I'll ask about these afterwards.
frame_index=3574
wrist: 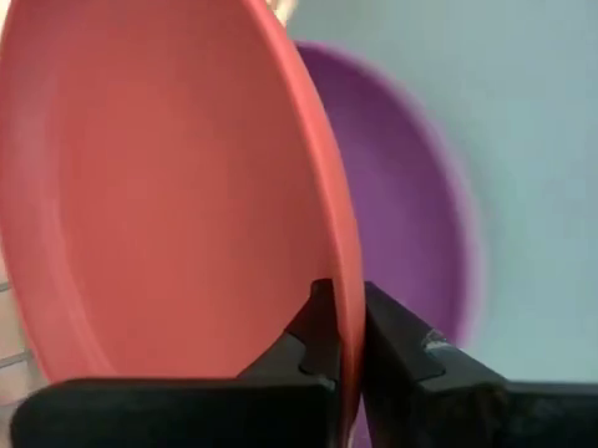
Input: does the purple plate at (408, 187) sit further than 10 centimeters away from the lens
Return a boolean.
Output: True
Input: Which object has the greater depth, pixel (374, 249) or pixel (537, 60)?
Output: pixel (374, 249)
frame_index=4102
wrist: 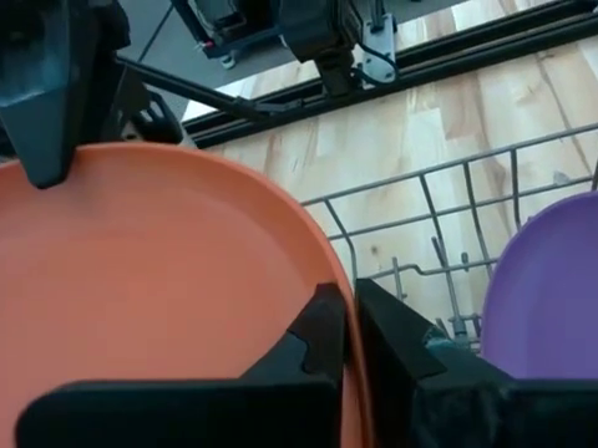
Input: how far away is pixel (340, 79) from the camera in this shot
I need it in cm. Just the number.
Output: 58.3
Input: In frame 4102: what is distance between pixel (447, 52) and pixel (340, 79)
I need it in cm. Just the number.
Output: 16.8
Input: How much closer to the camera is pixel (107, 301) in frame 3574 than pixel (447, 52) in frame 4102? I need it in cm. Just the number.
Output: 42.2
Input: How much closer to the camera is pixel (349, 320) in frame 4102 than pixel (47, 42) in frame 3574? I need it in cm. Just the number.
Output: 6.2
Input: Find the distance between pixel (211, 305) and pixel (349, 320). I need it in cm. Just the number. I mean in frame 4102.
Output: 6.5
